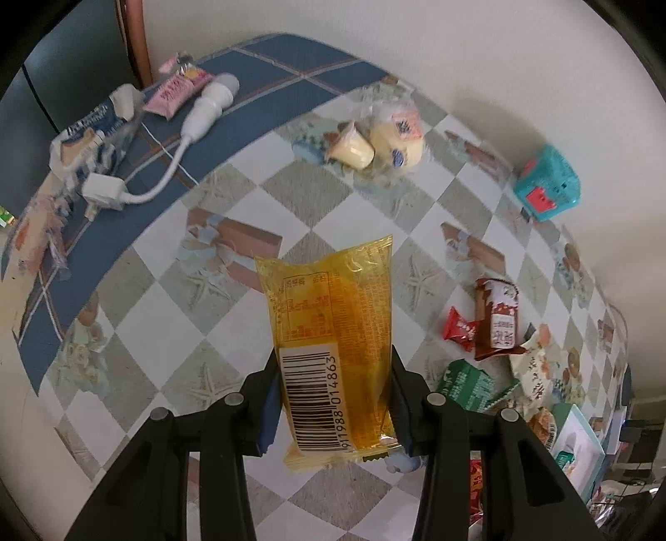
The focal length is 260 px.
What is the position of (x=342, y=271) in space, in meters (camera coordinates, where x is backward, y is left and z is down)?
(-0.102, -0.004, -0.006)

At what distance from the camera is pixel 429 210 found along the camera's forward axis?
24.1cm

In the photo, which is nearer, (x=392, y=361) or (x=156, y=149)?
(x=392, y=361)

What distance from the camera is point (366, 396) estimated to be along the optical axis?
8.9 cm

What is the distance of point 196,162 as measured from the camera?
0.693ft

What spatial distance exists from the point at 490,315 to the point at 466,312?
0.03 m

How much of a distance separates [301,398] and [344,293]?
44mm

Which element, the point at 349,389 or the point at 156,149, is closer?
the point at 349,389

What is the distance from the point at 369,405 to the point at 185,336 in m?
0.15

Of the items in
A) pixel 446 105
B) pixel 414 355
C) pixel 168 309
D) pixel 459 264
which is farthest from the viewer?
pixel 446 105

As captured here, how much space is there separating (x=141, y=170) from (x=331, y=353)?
0.27 metres

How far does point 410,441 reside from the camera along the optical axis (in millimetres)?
65

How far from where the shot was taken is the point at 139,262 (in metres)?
0.18

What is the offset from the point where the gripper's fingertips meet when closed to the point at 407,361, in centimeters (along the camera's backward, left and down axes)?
(-6.7, -6.2, 2.6)

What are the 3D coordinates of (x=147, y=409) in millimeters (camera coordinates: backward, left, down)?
(-148, 148, 98)

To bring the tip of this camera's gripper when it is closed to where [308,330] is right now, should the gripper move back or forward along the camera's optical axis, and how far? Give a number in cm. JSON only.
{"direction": "back", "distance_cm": 3.4}

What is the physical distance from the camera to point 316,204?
0.720ft

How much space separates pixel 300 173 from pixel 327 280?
6.55 inches

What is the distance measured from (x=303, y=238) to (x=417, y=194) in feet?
0.43

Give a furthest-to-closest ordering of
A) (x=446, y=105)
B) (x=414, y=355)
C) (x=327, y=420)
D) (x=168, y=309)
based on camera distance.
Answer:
(x=446, y=105), (x=414, y=355), (x=168, y=309), (x=327, y=420)

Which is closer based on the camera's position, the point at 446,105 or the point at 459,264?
the point at 459,264

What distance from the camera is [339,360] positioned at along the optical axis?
3.62 inches

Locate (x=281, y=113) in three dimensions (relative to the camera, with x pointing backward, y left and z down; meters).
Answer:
(-0.247, 0.060, -0.203)

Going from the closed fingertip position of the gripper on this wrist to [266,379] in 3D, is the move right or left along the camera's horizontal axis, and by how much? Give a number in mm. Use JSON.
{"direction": "left", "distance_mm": 24}

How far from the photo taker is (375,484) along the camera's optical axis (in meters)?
0.16

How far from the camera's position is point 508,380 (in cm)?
20.8

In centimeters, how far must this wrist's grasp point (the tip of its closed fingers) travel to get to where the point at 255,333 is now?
7.7
